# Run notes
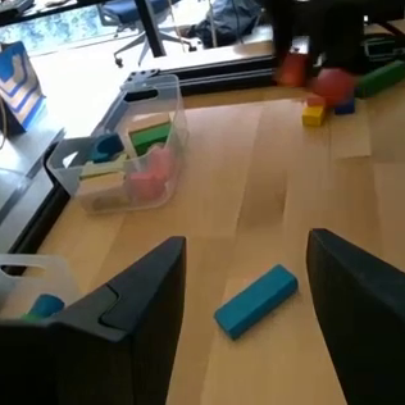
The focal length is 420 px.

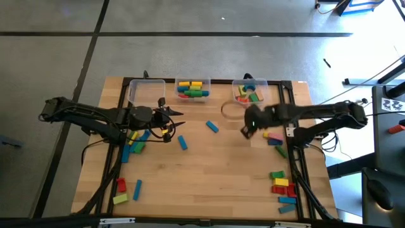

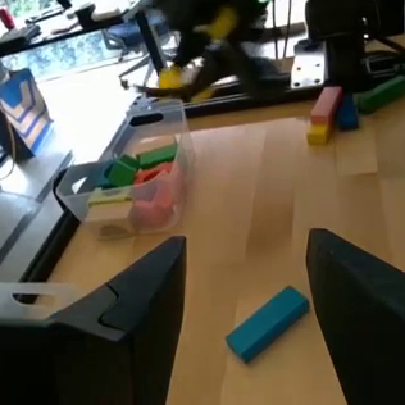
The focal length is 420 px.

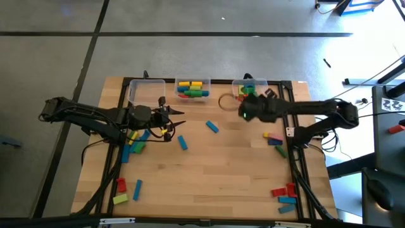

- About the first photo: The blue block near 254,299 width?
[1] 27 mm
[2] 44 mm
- [1]
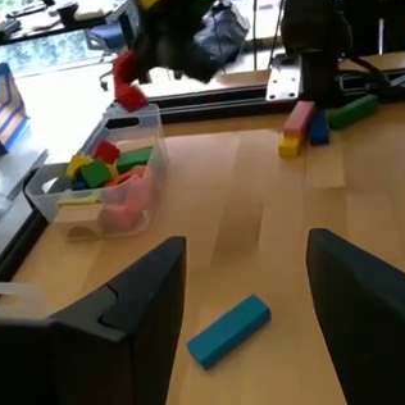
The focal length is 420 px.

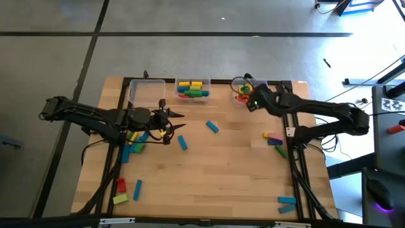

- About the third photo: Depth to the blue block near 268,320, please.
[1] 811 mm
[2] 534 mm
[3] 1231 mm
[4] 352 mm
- [4]
